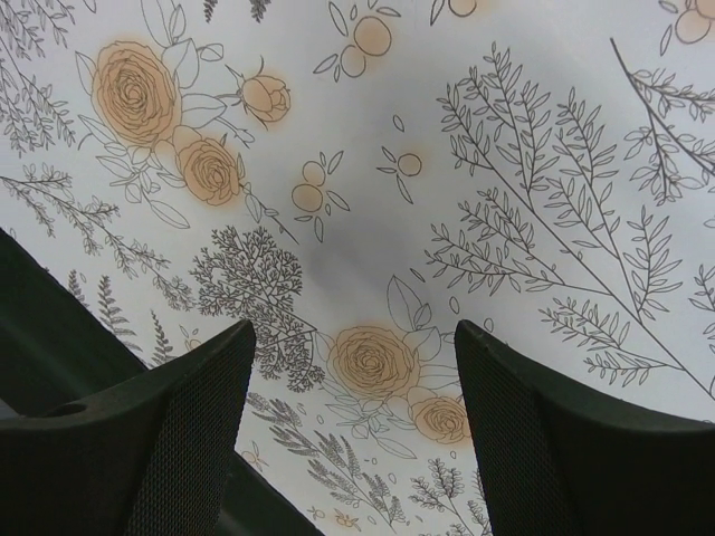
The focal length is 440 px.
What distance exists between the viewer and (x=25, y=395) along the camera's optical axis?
0.910ft

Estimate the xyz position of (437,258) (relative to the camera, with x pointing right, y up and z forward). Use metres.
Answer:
(0.030, 0.005, 0.166)

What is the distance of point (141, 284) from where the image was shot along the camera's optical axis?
0.212 metres

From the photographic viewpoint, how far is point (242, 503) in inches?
10.31

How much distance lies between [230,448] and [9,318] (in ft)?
0.690

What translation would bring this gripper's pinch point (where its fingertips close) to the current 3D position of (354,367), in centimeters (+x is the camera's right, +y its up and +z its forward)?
(0.0, -2.4, 4.9)

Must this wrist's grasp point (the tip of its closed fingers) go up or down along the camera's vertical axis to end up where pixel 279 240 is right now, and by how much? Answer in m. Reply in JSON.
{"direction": "up", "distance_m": 0.032}

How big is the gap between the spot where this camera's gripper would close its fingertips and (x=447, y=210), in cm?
5.4

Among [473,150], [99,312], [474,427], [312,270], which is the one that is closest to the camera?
[474,427]

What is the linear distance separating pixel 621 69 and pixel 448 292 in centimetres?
9.0

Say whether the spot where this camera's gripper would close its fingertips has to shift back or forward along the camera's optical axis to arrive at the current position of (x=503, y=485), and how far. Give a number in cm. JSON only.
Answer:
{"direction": "back", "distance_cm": 4.8}

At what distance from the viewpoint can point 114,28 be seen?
0.163 m

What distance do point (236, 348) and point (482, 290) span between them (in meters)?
0.093

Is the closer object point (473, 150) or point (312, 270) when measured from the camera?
point (473, 150)

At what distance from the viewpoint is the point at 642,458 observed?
51mm

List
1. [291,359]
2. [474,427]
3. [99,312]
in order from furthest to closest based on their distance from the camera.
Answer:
[99,312], [291,359], [474,427]

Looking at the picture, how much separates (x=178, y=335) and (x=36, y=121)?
11.4 cm

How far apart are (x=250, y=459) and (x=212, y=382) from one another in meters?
0.159

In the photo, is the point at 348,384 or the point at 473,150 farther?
the point at 348,384

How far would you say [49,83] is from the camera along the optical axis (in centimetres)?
18.0

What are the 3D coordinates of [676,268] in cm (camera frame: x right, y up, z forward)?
(10.6, 0.1, 14.5)

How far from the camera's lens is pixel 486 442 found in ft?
0.373

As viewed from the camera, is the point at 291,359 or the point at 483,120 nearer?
the point at 483,120

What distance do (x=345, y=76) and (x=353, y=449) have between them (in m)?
0.171

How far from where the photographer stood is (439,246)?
16.4 cm

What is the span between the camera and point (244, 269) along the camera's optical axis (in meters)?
0.192

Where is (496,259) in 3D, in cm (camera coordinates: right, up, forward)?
(5.1, 0.5, 16.0)
